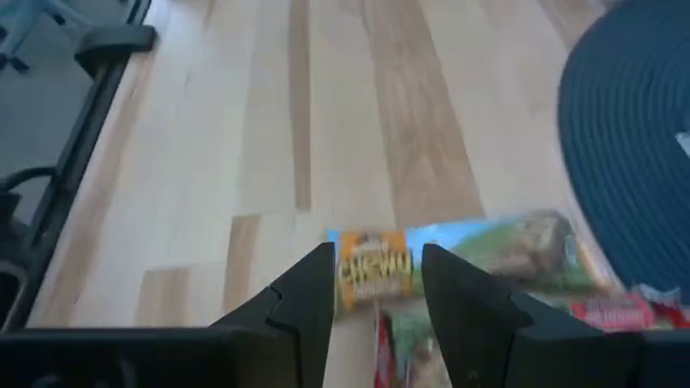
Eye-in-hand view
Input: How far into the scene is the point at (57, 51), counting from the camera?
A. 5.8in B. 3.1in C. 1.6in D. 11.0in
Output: D
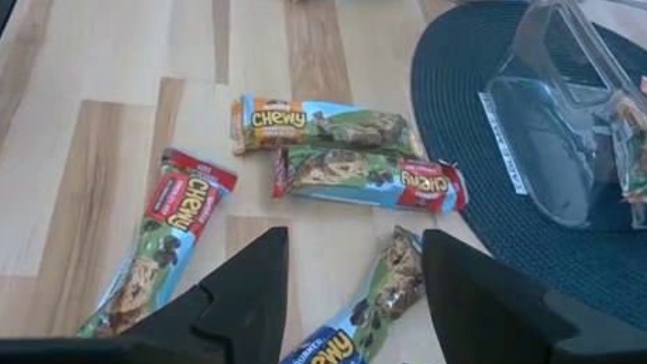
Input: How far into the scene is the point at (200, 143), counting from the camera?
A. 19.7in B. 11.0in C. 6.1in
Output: B
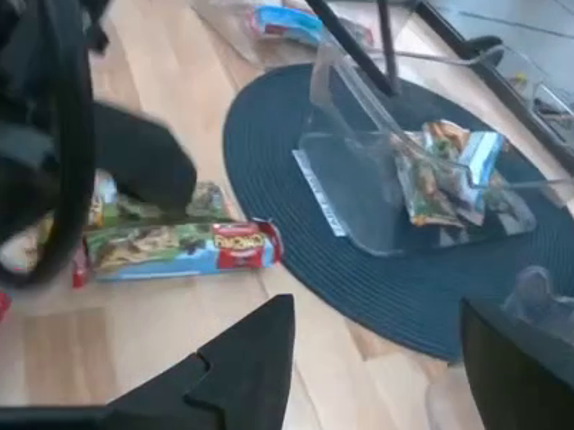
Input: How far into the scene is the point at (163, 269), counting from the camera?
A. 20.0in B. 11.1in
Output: B
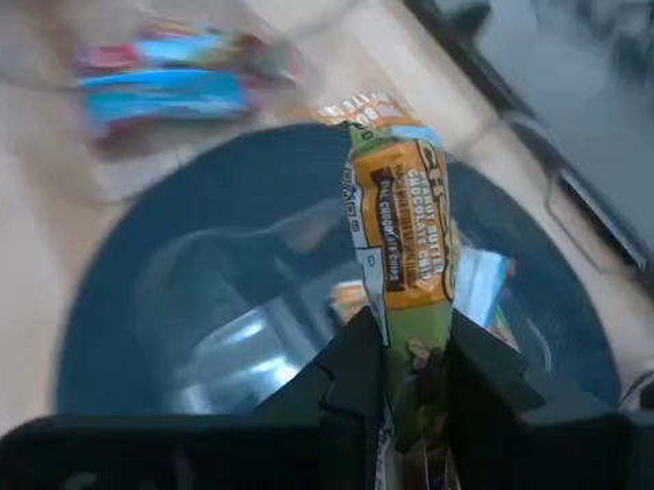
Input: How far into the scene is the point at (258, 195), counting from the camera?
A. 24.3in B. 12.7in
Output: B
